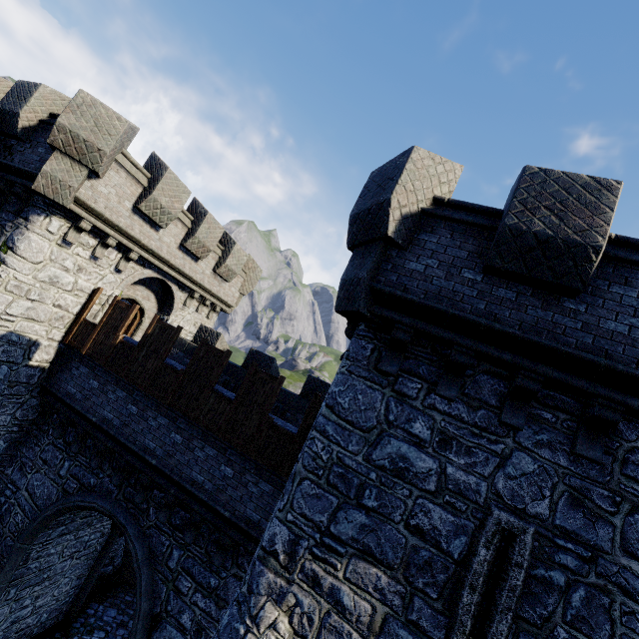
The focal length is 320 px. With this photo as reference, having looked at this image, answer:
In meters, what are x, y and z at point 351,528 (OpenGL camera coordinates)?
(0.51, -3.32, -5.07)

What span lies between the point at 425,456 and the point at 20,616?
15.2 meters

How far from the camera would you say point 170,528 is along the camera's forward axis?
29.5 ft

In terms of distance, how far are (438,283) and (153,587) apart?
10.7 m

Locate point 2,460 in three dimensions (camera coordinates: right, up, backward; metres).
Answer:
(-10.74, -4.78, -10.82)

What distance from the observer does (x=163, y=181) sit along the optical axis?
11320mm

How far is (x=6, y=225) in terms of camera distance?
9656 millimetres

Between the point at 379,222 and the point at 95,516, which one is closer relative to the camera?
the point at 379,222

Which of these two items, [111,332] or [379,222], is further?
[111,332]

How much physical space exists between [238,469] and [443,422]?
19.2 feet

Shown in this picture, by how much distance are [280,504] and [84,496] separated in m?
7.99

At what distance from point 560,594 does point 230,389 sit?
11.4m

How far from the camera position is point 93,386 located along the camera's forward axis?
10492 millimetres

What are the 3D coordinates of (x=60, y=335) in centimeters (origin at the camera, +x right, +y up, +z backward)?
(-896, -57, -1105)

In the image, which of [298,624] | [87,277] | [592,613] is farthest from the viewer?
[87,277]

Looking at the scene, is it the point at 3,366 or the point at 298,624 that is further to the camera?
the point at 3,366

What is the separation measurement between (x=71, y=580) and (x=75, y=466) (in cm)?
584

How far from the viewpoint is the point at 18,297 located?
9.59 meters

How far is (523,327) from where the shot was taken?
4.92 metres

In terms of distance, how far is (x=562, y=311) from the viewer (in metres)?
4.87

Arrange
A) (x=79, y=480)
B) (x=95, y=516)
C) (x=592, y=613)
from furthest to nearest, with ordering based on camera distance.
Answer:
(x=95, y=516) > (x=79, y=480) > (x=592, y=613)

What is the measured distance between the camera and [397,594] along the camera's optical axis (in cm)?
468

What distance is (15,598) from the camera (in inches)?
408
